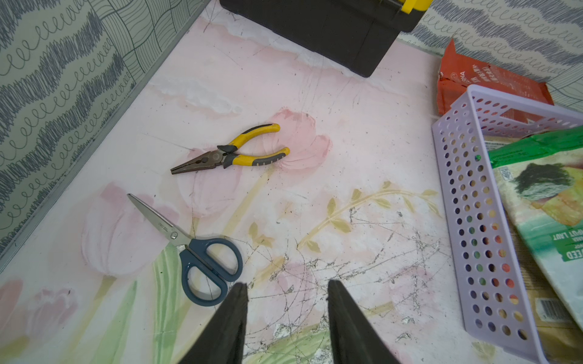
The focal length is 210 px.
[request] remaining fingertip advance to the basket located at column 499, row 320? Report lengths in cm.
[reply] Approx. 7.1 cm.
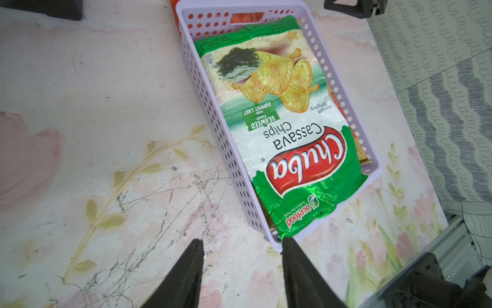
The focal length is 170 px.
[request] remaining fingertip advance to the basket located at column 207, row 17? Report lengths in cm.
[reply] Approx. 26.8 cm.
